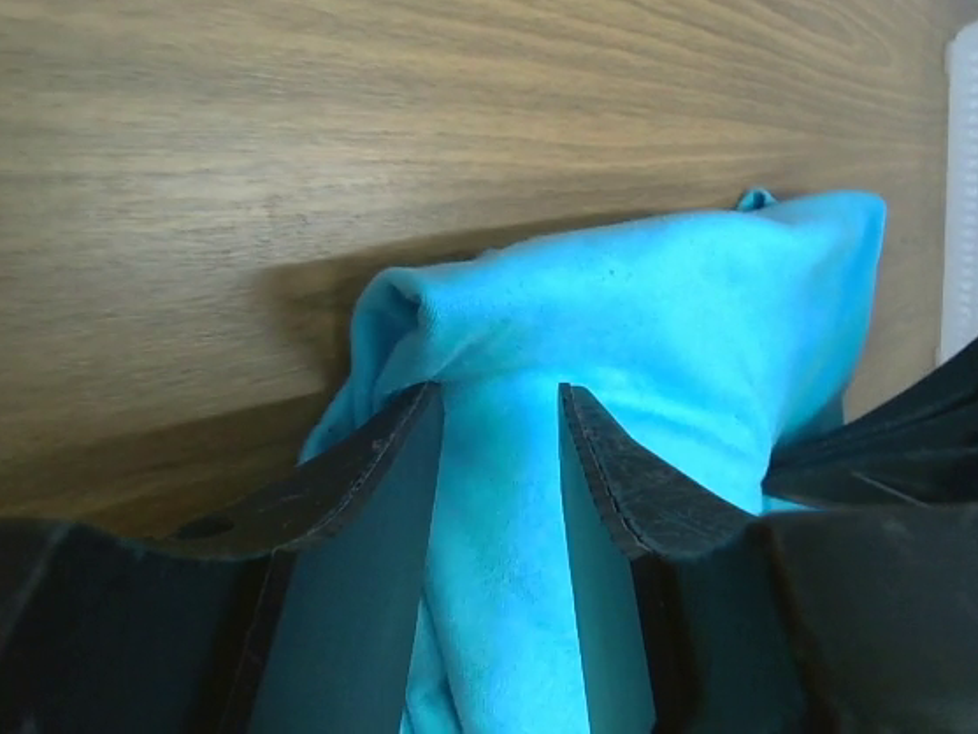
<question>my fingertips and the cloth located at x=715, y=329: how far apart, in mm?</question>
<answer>approximately 100 millimeters</answer>
